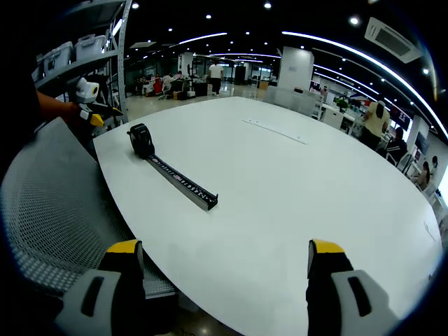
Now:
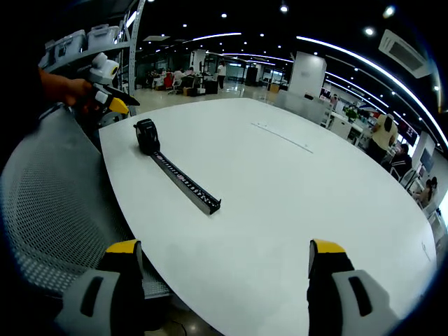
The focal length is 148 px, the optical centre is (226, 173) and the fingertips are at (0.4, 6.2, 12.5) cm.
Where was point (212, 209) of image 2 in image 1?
[210, 205]
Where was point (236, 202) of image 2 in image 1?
[233, 198]
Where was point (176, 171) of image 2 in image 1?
[172, 171]
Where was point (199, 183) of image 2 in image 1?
[196, 181]
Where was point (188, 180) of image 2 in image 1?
[184, 179]
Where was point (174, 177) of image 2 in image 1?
[171, 177]
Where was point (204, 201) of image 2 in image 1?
[202, 198]
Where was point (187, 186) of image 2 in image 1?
[184, 185]
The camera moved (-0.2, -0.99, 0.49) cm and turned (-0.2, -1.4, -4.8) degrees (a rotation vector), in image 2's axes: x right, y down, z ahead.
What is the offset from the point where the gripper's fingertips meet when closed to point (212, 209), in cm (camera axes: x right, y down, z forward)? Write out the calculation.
Same point in image 1: (210, 205)
Lens distortion: small
With the camera's turn undone = (210, 205) rotated by (0.2, 1.4, 4.8) degrees = (211, 203)
Disparity in y = 203 - 209 = -6 px, too small to triangulate
Depth by eye ~ 24.3 cm
Right of the camera ~ -2.4 cm
Down from the camera ~ 6.1 cm
Offset = (right, down, depth) - fingertips = (-2.4, 6.1, 24.3) - (0.4, 6.2, 12.5) = (-2.8, -0.1, 11.8) cm
Between the fingers? no
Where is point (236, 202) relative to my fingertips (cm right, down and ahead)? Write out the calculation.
Same point in image 1: (233, 198)
Lens distortion: small
With the camera's turn undone = (233, 198) rotated by (0.2, 1.4, 4.8) degrees = (235, 198)
Disparity in y = 198 - 202 = -4 px, too small to triangulate
Depth by eye ~ 27.3 cm
Right of the camera ~ 1.8 cm
Down from the camera ~ 5.5 cm
Offset = (right, down, depth) - fingertips = (1.8, 5.5, 27.3) - (0.4, 6.2, 12.5) = (1.4, -0.7, 14.8) cm
Between the fingers? no
